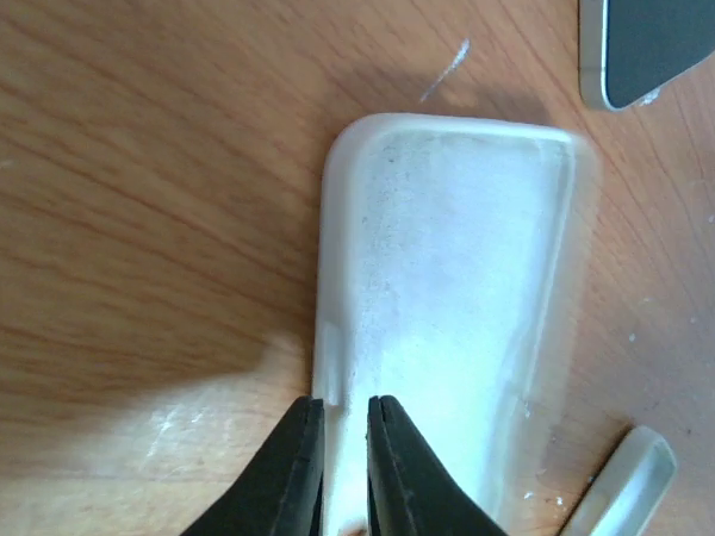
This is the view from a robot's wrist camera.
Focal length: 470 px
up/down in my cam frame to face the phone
Go up.
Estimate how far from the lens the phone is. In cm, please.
13.2cm or so.
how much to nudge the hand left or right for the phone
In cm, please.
It comes to 8.7cm to the right.
